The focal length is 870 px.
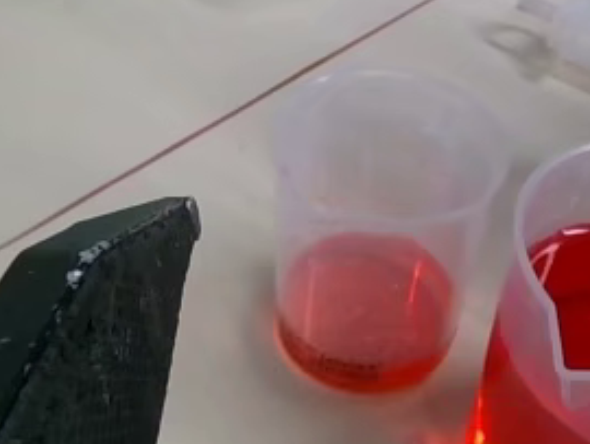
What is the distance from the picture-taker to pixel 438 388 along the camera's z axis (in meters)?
0.29

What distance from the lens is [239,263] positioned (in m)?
0.33

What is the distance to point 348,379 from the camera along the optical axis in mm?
286

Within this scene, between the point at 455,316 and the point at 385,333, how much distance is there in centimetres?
2.9

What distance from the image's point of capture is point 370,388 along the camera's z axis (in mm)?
287

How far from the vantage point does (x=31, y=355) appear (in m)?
0.07

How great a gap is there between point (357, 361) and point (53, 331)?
0.22 metres

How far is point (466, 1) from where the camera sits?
475 mm

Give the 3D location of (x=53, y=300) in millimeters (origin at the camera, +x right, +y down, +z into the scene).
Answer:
(-19, 6, 73)

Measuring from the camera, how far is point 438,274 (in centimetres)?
26.3

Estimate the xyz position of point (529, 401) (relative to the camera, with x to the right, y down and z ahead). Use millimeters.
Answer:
(56, 43, 206)

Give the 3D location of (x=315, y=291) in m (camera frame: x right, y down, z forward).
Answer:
(0.007, 0.021, 0.273)

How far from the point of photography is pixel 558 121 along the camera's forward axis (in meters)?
0.40

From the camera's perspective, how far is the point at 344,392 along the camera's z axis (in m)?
0.29
